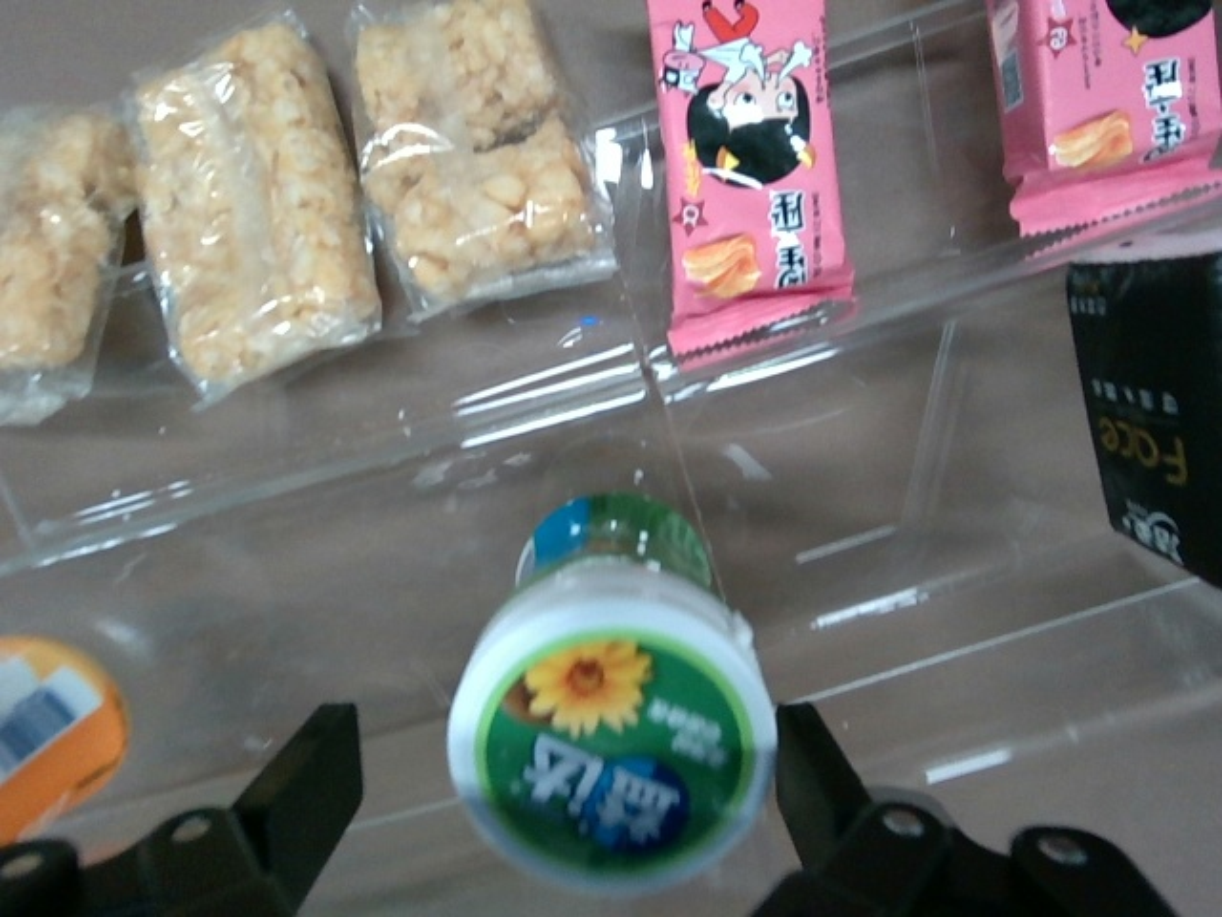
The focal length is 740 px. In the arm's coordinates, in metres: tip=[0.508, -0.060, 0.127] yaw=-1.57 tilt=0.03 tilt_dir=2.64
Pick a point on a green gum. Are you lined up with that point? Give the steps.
Green gum: at (615, 721)
Going straight down, the gripper lands at: (573, 712)
Gap right in the image ≈ 0.011 m
Gap up in the image ≈ 0.016 m
Image right, in the arm's axes = (cos(yaw), sin(yaw)) = (cos(-1.57), sin(-1.57)) = (0.001, -1.000)
Image up, in the arm's axes = (-sin(yaw), cos(yaw)) = (1.000, 0.001)
Move = gap right * image right + gap up * image up = 0.011 * (0.001, -1.000) + 0.016 * (1.000, 0.001) = (0.016, -0.011) m
Target = tip + move = (0.508, -0.060) + (0.016, -0.011) = (0.524, -0.071) m
Length of the move = sqrt(0.016^2 + (-0.011)^2) = 0.019 m
Lined up (within 0.02 m)? 0.019 < 0.02, so yes
